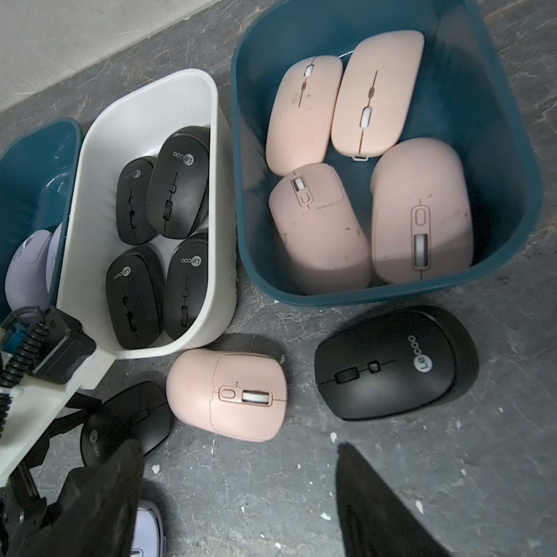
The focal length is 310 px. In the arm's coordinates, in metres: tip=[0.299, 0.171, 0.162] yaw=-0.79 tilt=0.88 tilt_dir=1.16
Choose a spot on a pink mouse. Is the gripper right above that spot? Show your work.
Pink mouse: pixel (228, 397)
Going straight down, the gripper lands at: (329, 422)
Offset right in the picture ≈ -0.064 m
Offset up in the picture ≈ 0.016 m
Picture right, in the arm's axes = (cos(yaw), sin(yaw)) = (cos(-0.79), sin(-0.79)) = (0.704, -0.710)
Picture up, in the arm's axes = (-sin(yaw), cos(yaw)) = (0.710, 0.704)
Move = offset right × picture right + offset up × picture up = -0.064 × (0.704, -0.710) + 0.016 × (0.710, 0.704) = (-0.034, 0.057) m
Target = tip + move = (0.299, 0.171) + (-0.034, 0.057) = (0.265, 0.228) m
Distance to move = √((-0.034)² + 0.057²) = 0.066 m
Lined up (within 0.02 m)? 0.066 ≥ 0.02, so no
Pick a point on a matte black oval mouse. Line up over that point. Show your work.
Matte black oval mouse: pixel (135, 281)
Going straight down, the gripper lands at: (329, 422)
Offset right in the picture ≈ -0.164 m
Offset up in the picture ≈ 0.112 m
Picture right, in the arm's axes = (cos(yaw), sin(yaw)) = (cos(-0.79), sin(-0.79)) = (0.704, -0.710)
Picture up, in the arm's axes = (-sin(yaw), cos(yaw)) = (0.710, 0.704)
Move = offset right × picture right + offset up × picture up = -0.164 × (0.704, -0.710) + 0.112 × (0.710, 0.704) = (-0.036, 0.195) m
Target = tip + move = (0.299, 0.171) + (-0.036, 0.195) = (0.263, 0.366) m
Distance to move = √((-0.036)² + 0.195²) = 0.198 m
Lined up before the move (within 0.02 m)? 0.198 ≥ 0.02, so no
